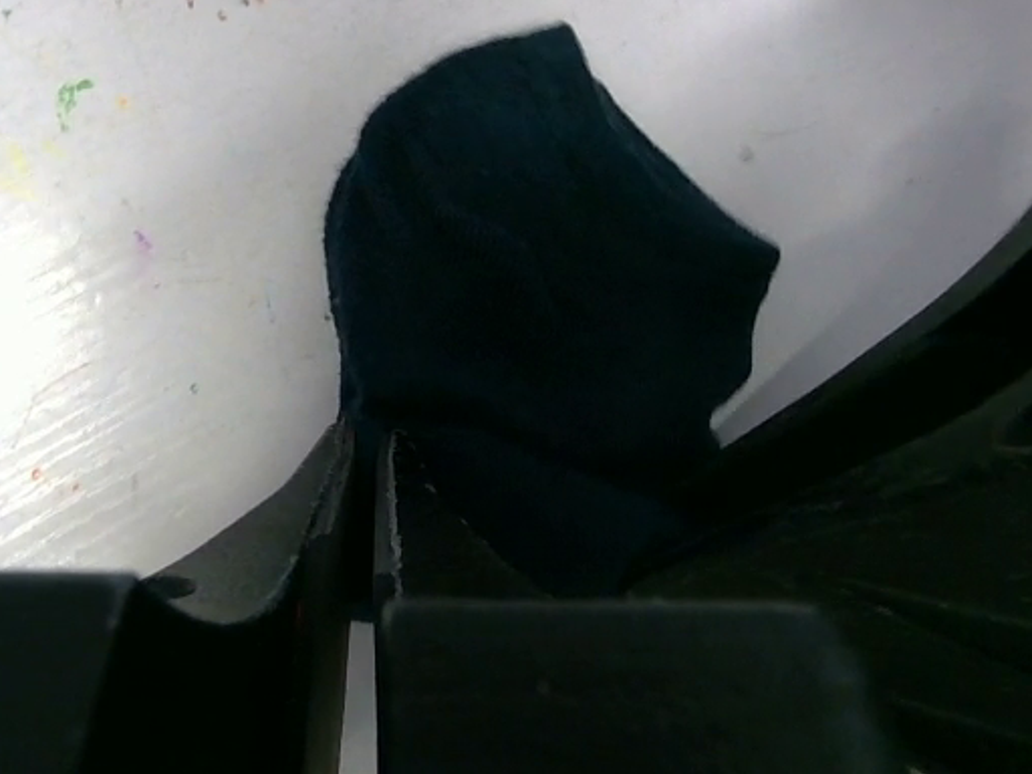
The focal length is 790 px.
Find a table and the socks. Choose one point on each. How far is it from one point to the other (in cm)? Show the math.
Table: pixel (1, 269), depth ~ 14.7 cm
Socks: pixel (545, 269), depth ~ 16.0 cm
Gap across the image ~ 10.4 cm
Depth gap = 16.0 - 14.7 = 1.3 cm
Straight-line distance = sqrt(gap across the image**2 + depth gap**2) = sqrt(10.4**2 + 1.3**2) = 10.5 cm
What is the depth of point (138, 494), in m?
0.153
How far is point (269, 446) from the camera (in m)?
0.158
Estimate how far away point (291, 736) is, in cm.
7.8
